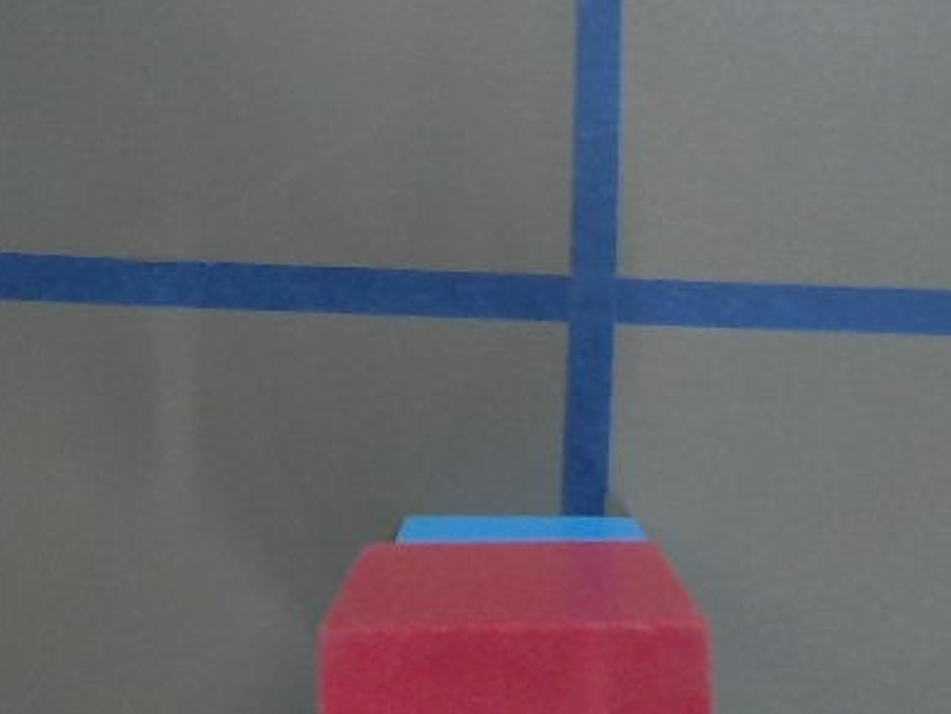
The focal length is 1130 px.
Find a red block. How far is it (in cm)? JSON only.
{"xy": [513, 683], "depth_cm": 14.6}
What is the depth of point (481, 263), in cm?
24.4
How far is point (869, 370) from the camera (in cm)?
24.6
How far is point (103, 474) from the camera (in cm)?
24.0
